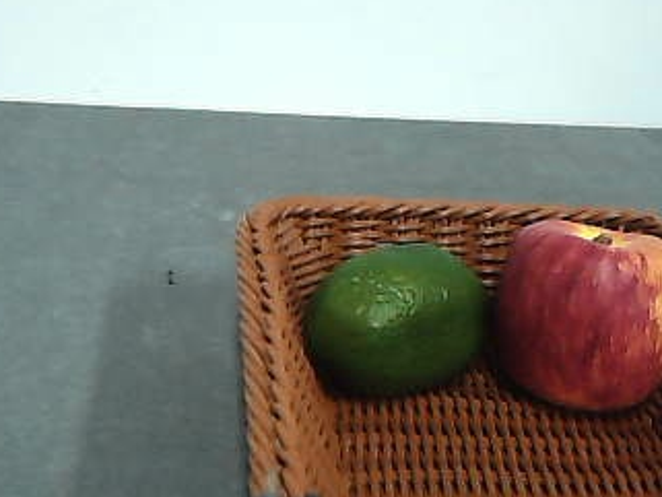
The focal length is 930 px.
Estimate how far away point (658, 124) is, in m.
0.770
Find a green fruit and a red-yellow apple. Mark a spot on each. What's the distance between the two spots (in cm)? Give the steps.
Green fruit: pixel (394, 318), depth ≈ 34.3 cm
Red-yellow apple: pixel (590, 297), depth ≈ 33.7 cm
Offset across the image ≈ 7.0 cm
Depth offset = 34.3 - 33.7 = 0.6 cm
Total distance = √(offset across the image² + depth offset²) = √(7.0² + 0.6²) = 7.0 cm
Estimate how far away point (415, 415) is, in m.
0.365
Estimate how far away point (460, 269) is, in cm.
36.8
